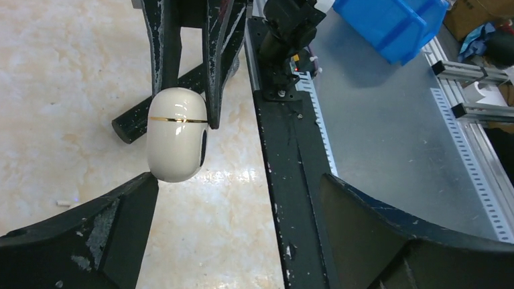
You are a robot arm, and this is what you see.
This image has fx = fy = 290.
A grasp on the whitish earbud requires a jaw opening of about 2.7 cm.
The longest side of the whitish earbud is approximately 4.2 cm.
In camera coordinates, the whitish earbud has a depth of 12.3 cm.
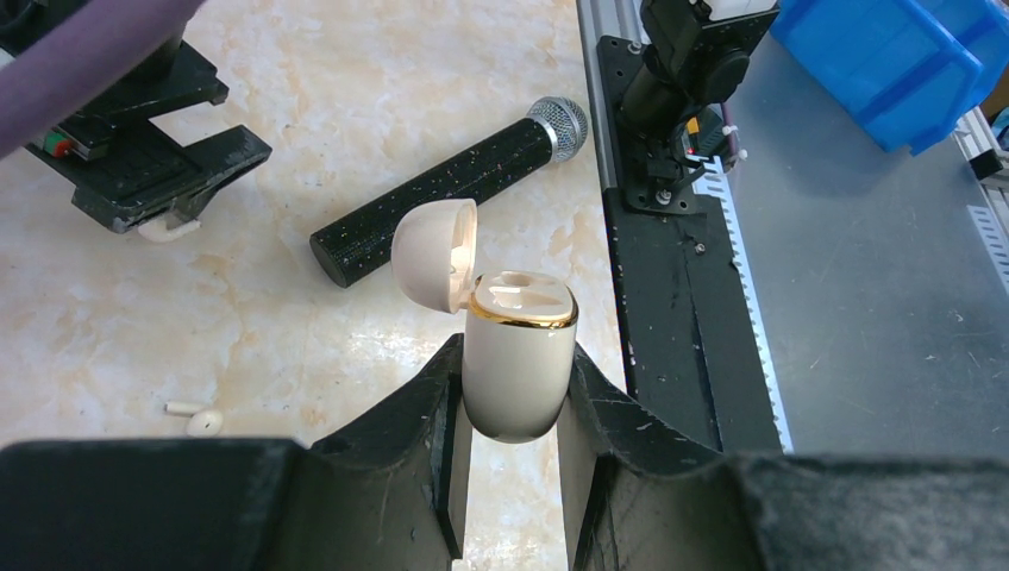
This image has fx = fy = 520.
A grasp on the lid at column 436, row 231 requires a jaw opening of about 2.0 cm.
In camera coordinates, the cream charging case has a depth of 9.9 cm.
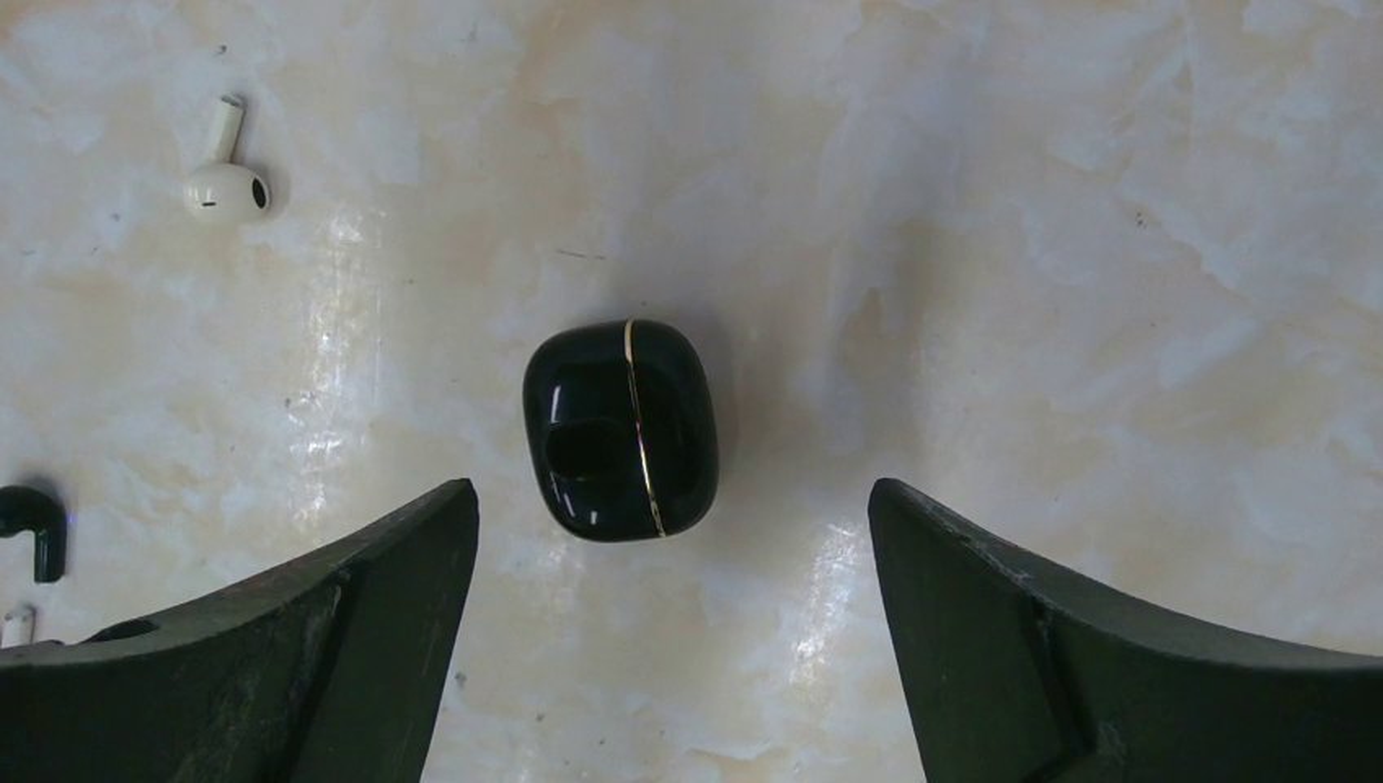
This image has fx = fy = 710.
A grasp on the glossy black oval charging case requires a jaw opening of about 4.4 cm.
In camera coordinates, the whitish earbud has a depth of 17.4 cm.
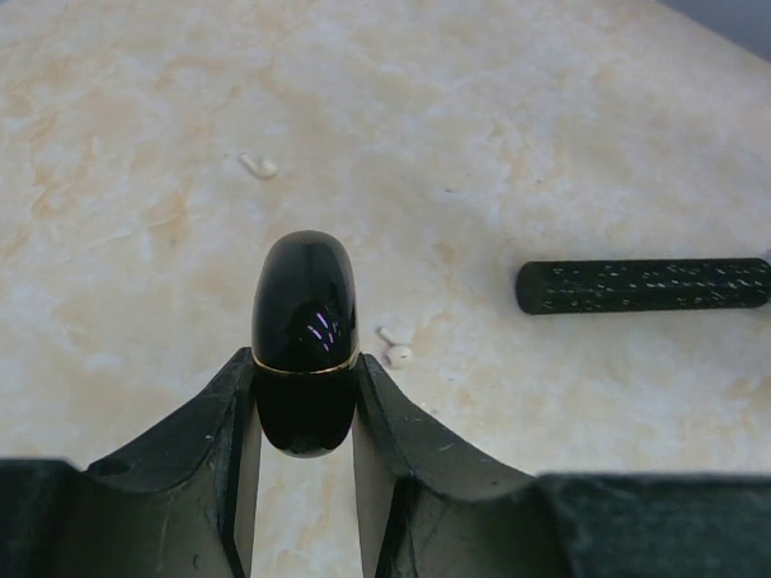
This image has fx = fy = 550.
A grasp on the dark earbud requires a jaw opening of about 2.3 cm.
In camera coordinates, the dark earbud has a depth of 11.3 cm.
